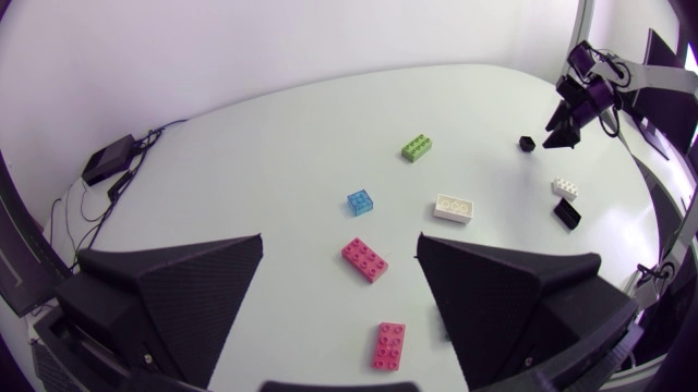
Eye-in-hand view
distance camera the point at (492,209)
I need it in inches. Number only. 14.6
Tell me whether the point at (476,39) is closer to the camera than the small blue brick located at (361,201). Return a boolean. False
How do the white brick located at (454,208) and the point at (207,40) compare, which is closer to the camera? white brick located at (454,208)
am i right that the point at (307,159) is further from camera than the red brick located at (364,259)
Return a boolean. True
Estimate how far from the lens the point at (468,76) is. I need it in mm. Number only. 693
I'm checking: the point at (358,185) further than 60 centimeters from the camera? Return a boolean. False
